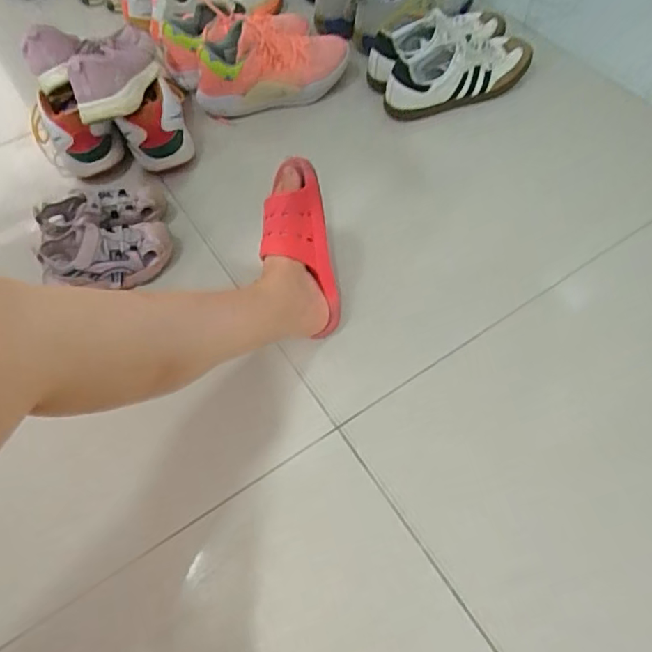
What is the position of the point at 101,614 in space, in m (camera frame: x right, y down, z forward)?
(-0.254, 0.327, 0.606)

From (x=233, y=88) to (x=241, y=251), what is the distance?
1.194ft

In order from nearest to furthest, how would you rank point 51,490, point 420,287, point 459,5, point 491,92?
1. point 51,490
2. point 420,287
3. point 491,92
4. point 459,5

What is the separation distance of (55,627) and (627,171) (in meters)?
1.060

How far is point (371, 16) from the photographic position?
1.084m

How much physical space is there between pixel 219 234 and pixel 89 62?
31.3 cm

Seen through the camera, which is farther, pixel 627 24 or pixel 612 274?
pixel 627 24

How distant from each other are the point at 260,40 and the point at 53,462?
78.3 centimetres

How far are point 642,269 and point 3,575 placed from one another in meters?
0.957

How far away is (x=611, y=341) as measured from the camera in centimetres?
75.2

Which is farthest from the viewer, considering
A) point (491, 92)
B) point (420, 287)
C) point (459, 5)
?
point (459, 5)

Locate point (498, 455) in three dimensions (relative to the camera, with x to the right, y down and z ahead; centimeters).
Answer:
(21.6, 16.2, 67.0)

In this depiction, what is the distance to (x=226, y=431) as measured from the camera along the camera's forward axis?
70.1cm

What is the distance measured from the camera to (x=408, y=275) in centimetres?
81.4

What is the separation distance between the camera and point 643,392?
27.52 inches

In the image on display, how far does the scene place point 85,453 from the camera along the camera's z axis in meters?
0.682

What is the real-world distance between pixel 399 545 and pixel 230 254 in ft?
1.632

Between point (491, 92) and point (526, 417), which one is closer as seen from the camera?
point (526, 417)

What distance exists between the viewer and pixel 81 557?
25.07 inches

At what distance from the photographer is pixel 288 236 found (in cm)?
71.9

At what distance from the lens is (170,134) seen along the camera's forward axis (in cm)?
92.9

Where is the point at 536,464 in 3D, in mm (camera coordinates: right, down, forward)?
(258, 170, 655)

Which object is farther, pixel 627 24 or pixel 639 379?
pixel 627 24
